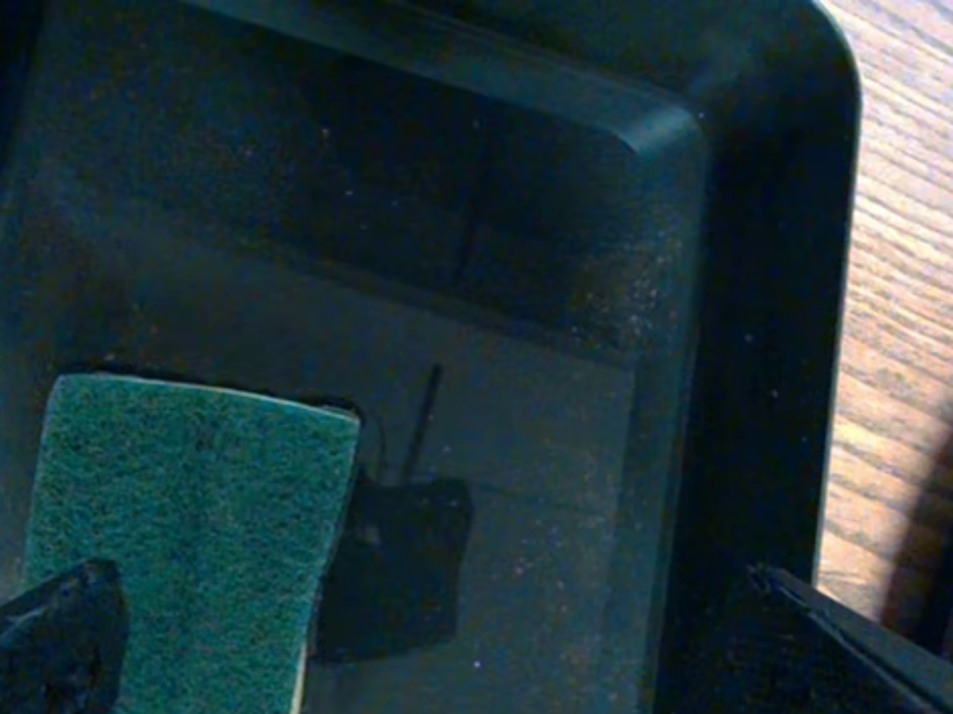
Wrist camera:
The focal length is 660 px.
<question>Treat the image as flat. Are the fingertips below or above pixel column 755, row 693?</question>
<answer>above</answer>
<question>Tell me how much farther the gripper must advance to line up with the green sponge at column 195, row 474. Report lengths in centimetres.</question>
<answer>roughly 2.9 centimetres</answer>
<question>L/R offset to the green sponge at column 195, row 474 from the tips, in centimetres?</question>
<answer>4.2 centimetres to the left</answer>
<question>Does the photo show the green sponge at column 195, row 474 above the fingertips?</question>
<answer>yes</answer>
